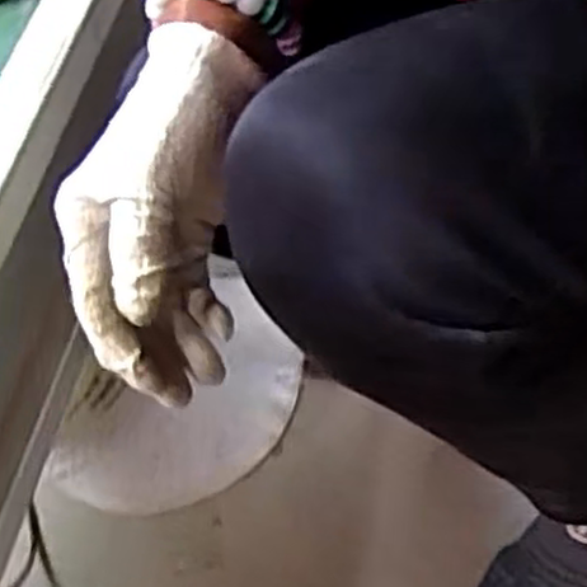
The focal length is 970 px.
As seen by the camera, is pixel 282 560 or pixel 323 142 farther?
pixel 282 560

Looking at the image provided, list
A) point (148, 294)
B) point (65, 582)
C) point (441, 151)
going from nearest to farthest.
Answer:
1. point (441, 151)
2. point (148, 294)
3. point (65, 582)

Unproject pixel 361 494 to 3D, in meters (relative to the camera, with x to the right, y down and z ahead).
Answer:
(0.053, 0.157, 0.757)

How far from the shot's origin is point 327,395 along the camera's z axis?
806 millimetres

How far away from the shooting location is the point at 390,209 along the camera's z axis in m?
0.311

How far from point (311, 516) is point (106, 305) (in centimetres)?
41.2

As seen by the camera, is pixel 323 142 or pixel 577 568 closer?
pixel 323 142

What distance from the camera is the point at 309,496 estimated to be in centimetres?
76.2

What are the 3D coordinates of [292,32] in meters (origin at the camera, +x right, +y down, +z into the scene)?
(0.000, -0.111, 0.421)

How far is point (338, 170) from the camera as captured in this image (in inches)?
12.42

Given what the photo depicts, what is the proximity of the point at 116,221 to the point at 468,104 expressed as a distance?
14.2cm

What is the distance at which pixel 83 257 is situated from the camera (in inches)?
15.54

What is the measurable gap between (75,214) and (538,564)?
38.9 cm

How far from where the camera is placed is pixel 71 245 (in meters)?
0.398

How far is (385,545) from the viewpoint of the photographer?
2.390ft

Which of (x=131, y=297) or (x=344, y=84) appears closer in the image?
(x=344, y=84)

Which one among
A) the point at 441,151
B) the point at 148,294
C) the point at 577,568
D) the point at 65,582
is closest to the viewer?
the point at 441,151

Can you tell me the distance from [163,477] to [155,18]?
1.405 ft

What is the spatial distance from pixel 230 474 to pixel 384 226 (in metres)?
0.502

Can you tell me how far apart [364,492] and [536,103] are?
498mm

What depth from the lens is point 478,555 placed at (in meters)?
0.707

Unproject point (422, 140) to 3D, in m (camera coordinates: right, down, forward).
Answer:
(0.041, -0.049, 0.314)

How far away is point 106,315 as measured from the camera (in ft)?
1.270
